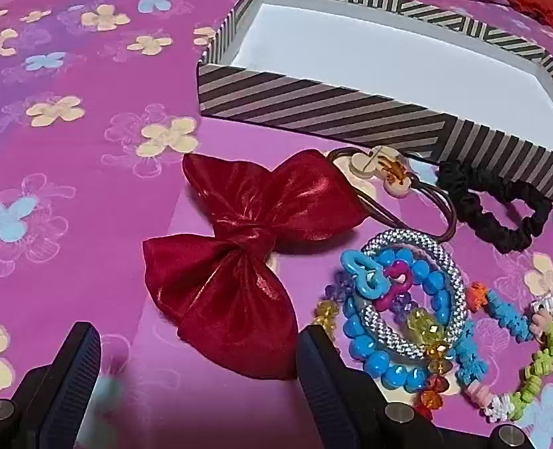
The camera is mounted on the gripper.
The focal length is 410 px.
> Looking at this photo, what's the depth of the spot at <60, 157>? Report lengths in millimetres. Just the number.
211
> If I'm looking through this camera, how far away is the spot at <180, 256>? Report lengths in millimetres. Just the number.
147
> Tell me the distance from the camera to the spot at <300, 268>. Report lengths in millimetres. Just the number.
181
> Which is closer: the spot at <228, 307>, the spot at <360, 145>?
spot at <228, 307>
